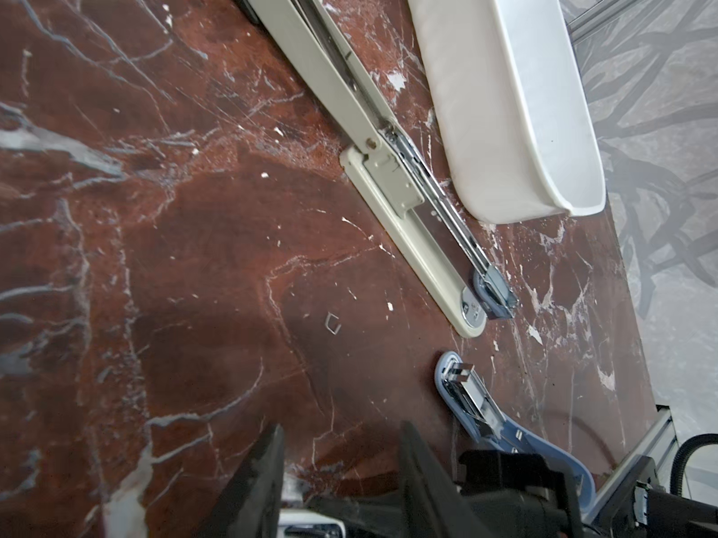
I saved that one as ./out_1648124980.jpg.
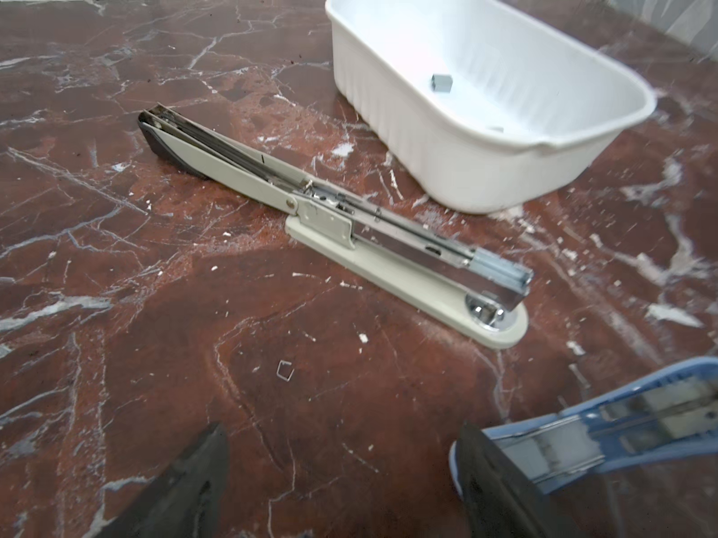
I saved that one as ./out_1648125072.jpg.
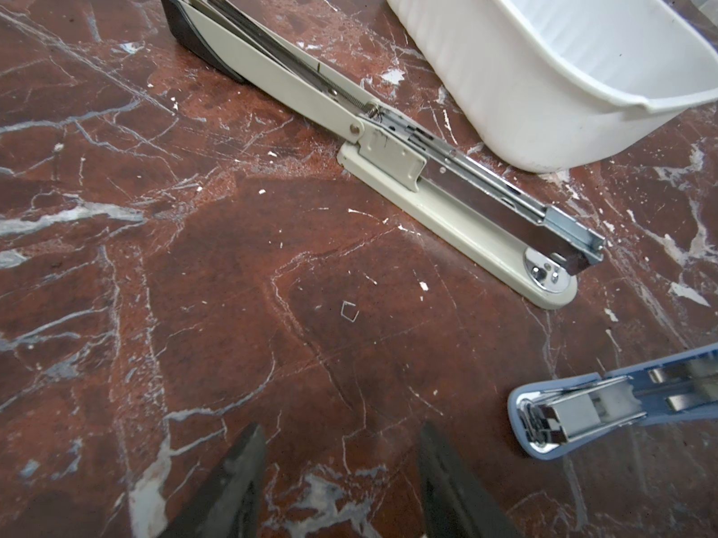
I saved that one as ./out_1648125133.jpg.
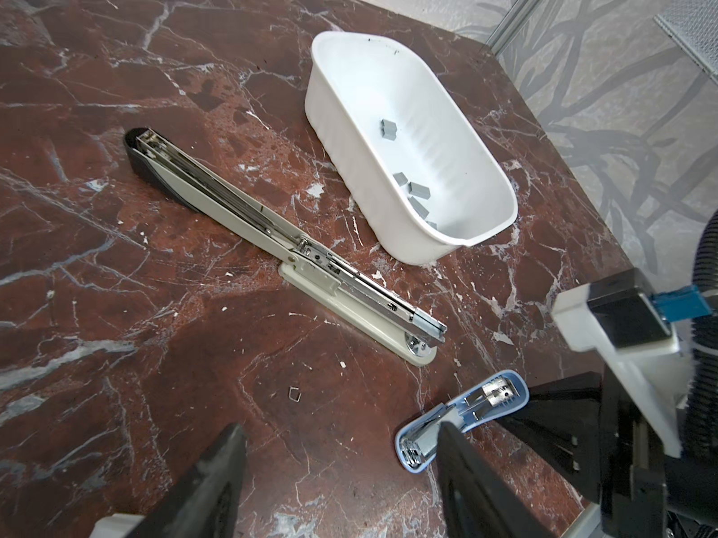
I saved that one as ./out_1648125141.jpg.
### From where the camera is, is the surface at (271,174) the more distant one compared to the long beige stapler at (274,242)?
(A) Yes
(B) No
(A) Yes

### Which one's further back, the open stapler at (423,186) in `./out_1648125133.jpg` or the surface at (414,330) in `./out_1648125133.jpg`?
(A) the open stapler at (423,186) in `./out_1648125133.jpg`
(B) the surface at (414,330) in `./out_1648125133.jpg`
(A) the open stapler at (423,186) in `./out_1648125133.jpg`

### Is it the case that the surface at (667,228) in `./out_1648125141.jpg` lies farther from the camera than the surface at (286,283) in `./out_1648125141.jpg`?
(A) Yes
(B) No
(A) Yes

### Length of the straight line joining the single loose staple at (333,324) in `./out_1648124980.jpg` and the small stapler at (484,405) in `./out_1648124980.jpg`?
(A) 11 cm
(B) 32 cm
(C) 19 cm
(A) 11 cm

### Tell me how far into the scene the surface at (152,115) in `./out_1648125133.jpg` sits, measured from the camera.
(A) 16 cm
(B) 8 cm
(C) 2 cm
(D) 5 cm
(A) 16 cm

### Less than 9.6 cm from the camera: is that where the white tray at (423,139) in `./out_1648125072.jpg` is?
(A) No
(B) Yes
(A) No

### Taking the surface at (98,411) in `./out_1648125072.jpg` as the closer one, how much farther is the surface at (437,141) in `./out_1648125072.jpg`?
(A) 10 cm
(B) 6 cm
(B) 6 cm

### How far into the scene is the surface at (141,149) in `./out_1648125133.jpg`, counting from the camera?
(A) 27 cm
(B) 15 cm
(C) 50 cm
(B) 15 cm

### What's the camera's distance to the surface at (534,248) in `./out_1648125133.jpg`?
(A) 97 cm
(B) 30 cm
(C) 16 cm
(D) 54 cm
(C) 16 cm

